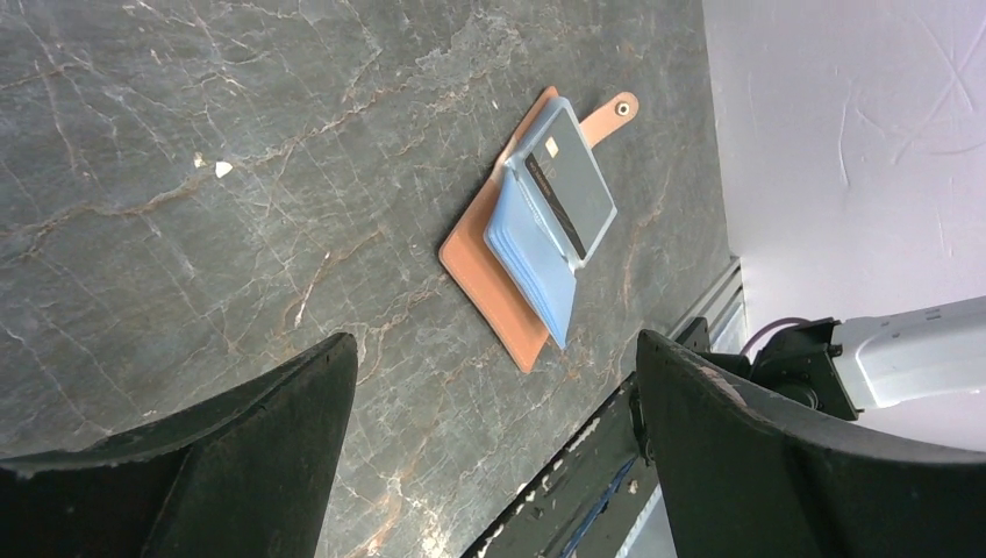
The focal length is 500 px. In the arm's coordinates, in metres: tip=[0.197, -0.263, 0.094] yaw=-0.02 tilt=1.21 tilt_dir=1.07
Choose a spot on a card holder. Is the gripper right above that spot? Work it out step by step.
Card holder: at (466, 258)
Going straight down, the gripper lands at: (330, 340)
Gap right in the image ~ 0.072 m
Gap up in the image ~ 0.039 m
Image right, in the arm's axes = (cos(yaw), sin(yaw)) = (cos(-0.02), sin(-0.02)) = (1.000, -0.020)
Image up, in the arm's axes = (-sin(yaw), cos(yaw)) = (0.020, 1.000)
Move = gap right * image right + gap up * image up = 0.072 * (1.000, -0.020) + 0.039 * (0.020, 1.000) = (0.073, 0.038) m
Goal = tip + move = (0.197, -0.263) + (0.073, 0.038) = (0.270, -0.225) m
Distance to move = sqrt(0.073**2 + 0.038**2) = 0.082 m
Lined up (within 0.02 m)? 0.082 >= 0.02, so no
